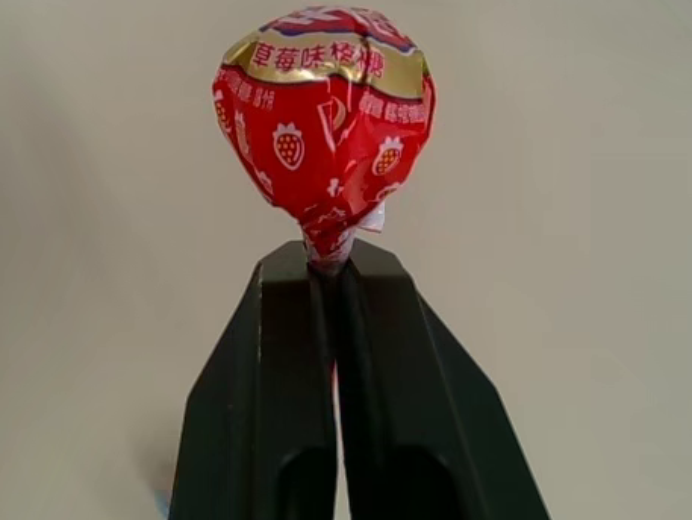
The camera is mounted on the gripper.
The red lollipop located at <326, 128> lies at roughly 7.5cm from the camera.
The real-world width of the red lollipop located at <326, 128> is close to 2.9cm.
